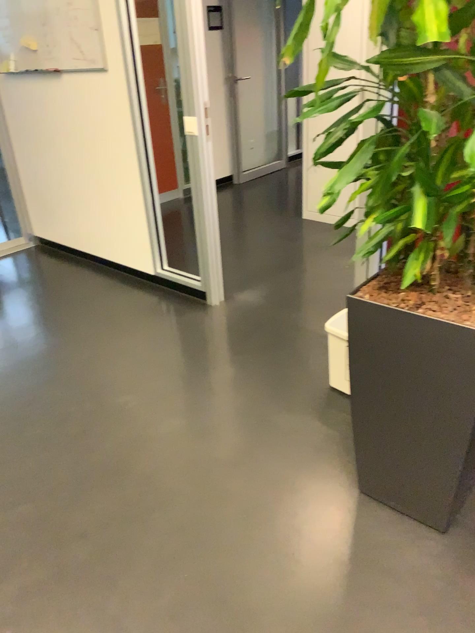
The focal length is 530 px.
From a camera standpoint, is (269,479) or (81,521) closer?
(81,521)

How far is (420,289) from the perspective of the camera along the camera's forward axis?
56.8 inches

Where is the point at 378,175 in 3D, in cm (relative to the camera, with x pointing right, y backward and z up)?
(34, -126, 32)

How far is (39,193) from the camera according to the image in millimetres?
4043

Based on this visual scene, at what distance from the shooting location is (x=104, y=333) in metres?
2.92

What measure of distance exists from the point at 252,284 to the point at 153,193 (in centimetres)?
85

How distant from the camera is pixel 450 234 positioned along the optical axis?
4.07 feet

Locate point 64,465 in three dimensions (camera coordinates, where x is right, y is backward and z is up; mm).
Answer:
(-652, -1997, -588)

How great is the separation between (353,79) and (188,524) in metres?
1.44

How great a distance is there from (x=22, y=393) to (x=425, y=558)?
6.00 feet

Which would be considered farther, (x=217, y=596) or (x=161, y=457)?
(x=161, y=457)

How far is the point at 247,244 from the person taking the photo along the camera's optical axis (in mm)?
4059

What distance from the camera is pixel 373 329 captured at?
146 cm

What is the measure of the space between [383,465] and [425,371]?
0.42 meters

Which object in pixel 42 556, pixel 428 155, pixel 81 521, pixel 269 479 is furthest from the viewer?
pixel 269 479

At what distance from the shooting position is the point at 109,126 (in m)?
3.19

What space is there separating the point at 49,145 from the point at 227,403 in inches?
96.0

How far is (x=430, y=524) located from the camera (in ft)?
5.33

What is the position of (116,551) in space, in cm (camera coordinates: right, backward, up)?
(-37, -164, -75)

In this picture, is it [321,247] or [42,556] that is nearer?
[42,556]

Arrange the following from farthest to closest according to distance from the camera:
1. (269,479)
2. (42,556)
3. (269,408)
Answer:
(269,408) > (269,479) > (42,556)

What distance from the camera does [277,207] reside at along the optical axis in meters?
4.93

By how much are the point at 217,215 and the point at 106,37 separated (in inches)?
71.9
